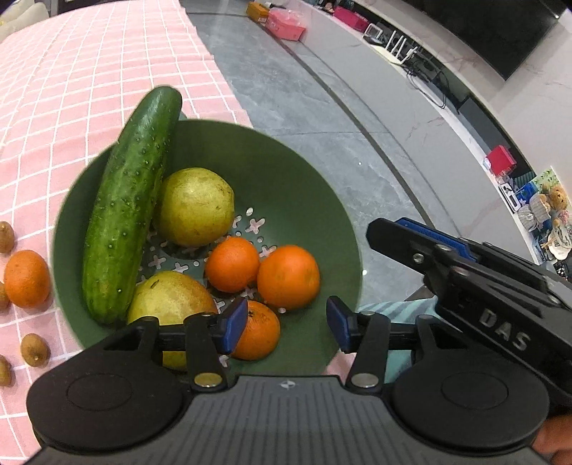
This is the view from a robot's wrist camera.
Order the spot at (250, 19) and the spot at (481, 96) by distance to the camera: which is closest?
The spot at (481, 96).
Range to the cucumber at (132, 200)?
4.8 inches.
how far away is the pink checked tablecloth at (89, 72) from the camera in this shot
10.4 inches.
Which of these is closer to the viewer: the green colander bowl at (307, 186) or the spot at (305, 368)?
The spot at (305, 368).
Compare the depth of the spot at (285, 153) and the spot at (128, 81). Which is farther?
The spot at (128, 81).
